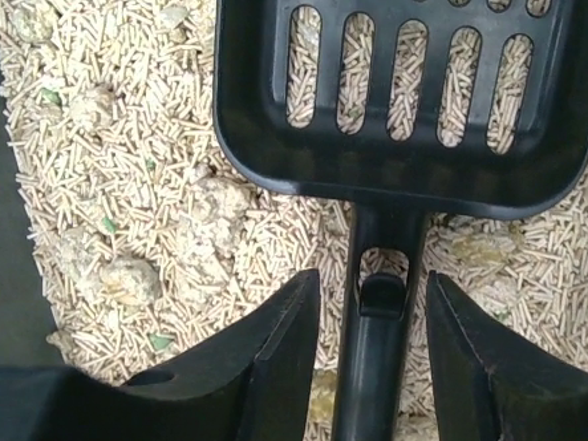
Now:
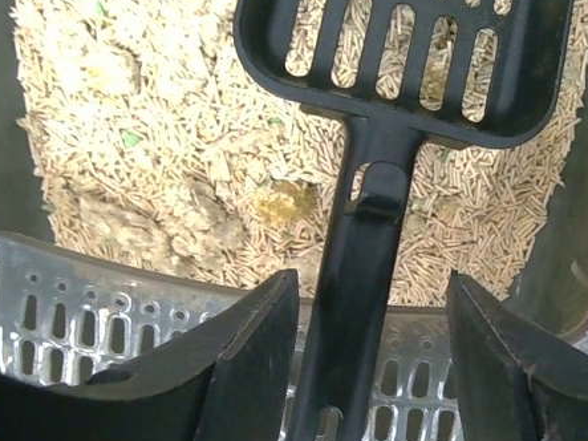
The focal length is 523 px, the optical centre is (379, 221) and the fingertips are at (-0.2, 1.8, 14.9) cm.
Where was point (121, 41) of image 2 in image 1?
[136, 249]
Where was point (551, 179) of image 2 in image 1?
out of view
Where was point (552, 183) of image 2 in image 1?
out of view
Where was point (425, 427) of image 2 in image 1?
out of view
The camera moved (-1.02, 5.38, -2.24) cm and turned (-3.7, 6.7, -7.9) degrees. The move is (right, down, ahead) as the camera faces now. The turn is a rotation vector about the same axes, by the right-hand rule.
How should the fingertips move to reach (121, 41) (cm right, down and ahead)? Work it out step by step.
Match in image 1: (136, 249)
Lens distortion: small
With the camera's turn undone = (136, 249) rotated by (3.7, -6.7, 7.9) degrees = (58, 176)
Disparity in y = 176 - 41 = 135 px
Pixels from centre = 176 - 221 = -45 px
Depth = (focal length * move down - pixels from centre * move ahead) / disparity = (523 * 5.38 - (-45) * (-2.24)) / 135 = (2813.74 - 100.8) / 135 = 2712.94 / 135 = 20.1 cm
Right of the camera = (x - centre x) * depth / focal length = (121 - 379) * 20.1 / 523 = -9.9 cm
Down from the camera = (y - centre y) * depth / focal length = (41 - 221) * 20.1 / 523 = -6.9 cm
From the fingertips = (right, down, depth) - fingertips = (-9.9, -6.9, 20.1) - (-0.2, 1.8, 14.9) = (-9.7, -8.7, 5.2) cm
Is that point where the fingertips would close? no
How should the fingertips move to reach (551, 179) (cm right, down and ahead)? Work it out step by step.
Match in image 1: out of view, so can't triangulate
Depth ≈ 21.4 cm
Right of the camera = (x - centre x) * depth / focal length = (551 - 379) * 21.4 / 523 = 7.0 cm
Down from the camera = (y - centre y) * depth / focal length = (179 - 221) * 21.4 / 523 = -1.7 cm
From the fingertips = (right, down, depth) - fingertips = (7.0, -1.7, 21.4) - (-0.2, 1.8, 14.9) = (7.2, -3.5, 6.5) cm
Is that point where the fingertips would close? no
